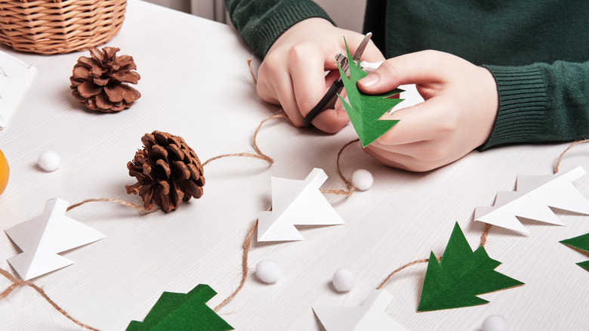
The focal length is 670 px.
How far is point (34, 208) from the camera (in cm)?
50.9
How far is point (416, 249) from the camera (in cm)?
49.5
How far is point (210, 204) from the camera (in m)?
0.523
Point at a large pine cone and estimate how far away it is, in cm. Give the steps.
Pixel: (165, 171)
Edges: (146, 134), (181, 202)
Size in the image = sqrt((181 - 146)**2 + (202 - 134)**2) = 76 px
True size ~ 5.7 cm
Depth = focal length * true size / size in the image = 670 * 5.7 / 76 = 50.2 cm
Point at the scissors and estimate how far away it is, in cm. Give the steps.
Pixel: (336, 83)
Edges: (306, 127), (369, 32)
Size in the image = sqrt((369 - 306)**2 + (127 - 32)**2) = 114 px
True size ~ 9.4 cm
Depth = focal length * true size / size in the image = 670 * 9.4 / 114 = 55.2 cm
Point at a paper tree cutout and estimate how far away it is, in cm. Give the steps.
Pixel: (366, 106)
Edges: (346, 43), (379, 136)
Size in the image = sqrt((379 - 346)**2 + (136 - 43)**2) = 99 px
True size ~ 7.4 cm
Depth = focal length * true size / size in the image = 670 * 7.4 / 99 = 50.1 cm
